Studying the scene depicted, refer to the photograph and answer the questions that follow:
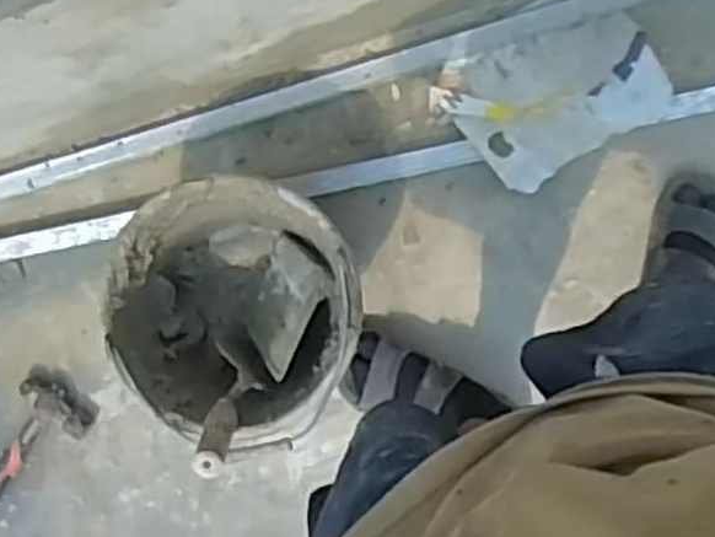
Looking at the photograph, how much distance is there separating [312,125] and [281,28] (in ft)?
0.632

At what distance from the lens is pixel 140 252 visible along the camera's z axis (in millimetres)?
1064

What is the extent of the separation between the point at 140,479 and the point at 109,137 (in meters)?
0.451

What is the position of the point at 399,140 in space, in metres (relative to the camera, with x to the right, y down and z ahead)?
(0.051, -0.163, 1.212)

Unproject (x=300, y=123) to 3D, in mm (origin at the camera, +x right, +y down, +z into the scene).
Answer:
(-75, -185, 1201)

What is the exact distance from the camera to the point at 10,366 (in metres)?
1.235

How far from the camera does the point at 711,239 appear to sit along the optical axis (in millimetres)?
1176

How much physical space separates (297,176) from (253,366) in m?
0.265

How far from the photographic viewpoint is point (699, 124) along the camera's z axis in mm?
1212

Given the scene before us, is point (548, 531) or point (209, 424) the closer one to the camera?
point (548, 531)

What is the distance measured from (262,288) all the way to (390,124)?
263 millimetres

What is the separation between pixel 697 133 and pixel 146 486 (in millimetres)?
831

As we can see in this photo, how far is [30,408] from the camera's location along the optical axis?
47.81 inches

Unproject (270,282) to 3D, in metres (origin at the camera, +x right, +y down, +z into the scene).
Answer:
(-0.109, 0.016, 1.166)

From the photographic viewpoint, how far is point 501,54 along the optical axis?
1.197m

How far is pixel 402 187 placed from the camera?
3.981 feet

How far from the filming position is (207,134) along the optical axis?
47.81 inches

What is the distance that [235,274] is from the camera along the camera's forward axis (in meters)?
1.205

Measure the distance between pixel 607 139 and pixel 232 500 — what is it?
65.5 cm
